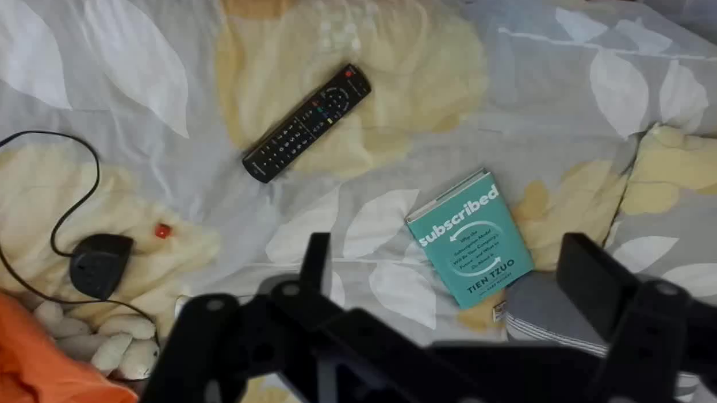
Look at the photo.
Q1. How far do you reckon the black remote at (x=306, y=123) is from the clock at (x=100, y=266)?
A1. Somewhere around 35.5 cm.

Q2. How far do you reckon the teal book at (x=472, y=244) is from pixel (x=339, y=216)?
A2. Somewhere around 25.1 cm.

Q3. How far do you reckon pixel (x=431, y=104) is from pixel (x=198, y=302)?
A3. Somewhere around 58.1 cm.

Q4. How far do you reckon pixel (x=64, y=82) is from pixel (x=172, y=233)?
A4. Somewhere around 24.0 cm.

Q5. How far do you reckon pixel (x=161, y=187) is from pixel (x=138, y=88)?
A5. Somewhere around 13.8 cm.

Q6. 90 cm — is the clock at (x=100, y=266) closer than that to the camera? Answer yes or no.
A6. yes

